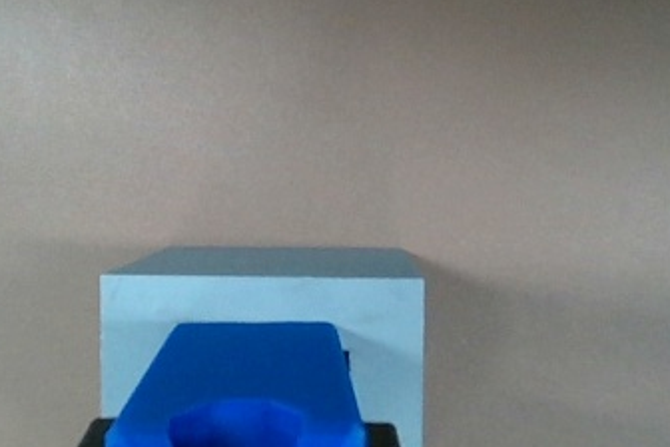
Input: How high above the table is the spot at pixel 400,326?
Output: 0.078 m
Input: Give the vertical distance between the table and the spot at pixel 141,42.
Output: 0.000 m
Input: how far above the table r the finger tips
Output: 0.135 m
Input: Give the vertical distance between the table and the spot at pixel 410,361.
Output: 0.078 m
